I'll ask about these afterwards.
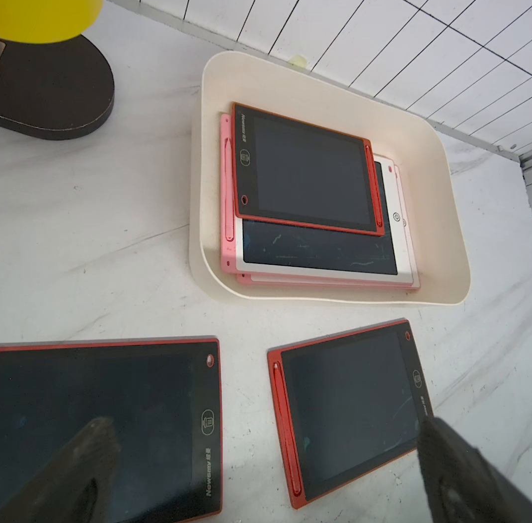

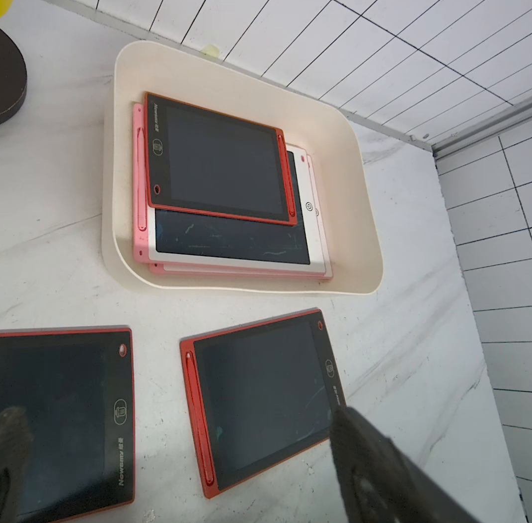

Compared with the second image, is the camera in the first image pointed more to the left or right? Left.
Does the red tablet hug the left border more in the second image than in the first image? Yes.
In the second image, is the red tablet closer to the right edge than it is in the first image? No.
